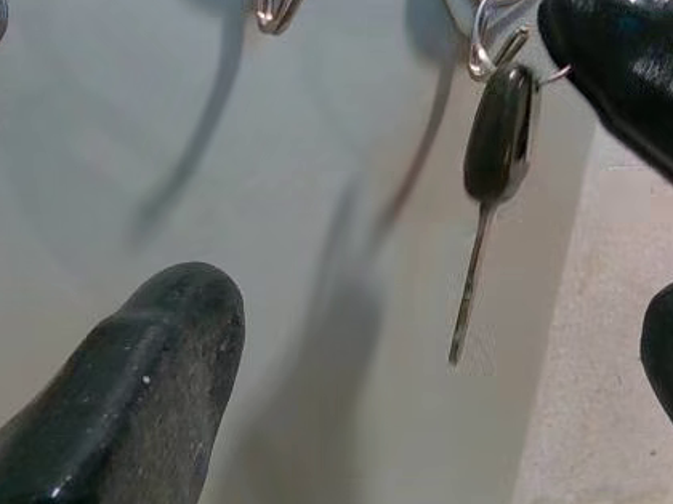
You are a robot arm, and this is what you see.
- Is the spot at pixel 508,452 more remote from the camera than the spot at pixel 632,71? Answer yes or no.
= yes
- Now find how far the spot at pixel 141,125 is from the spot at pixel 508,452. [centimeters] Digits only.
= 17.8
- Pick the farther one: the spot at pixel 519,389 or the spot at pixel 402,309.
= spot at pixel 519,389
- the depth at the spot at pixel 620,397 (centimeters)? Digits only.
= 27.4
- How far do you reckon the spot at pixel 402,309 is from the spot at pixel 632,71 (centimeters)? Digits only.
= 9.8
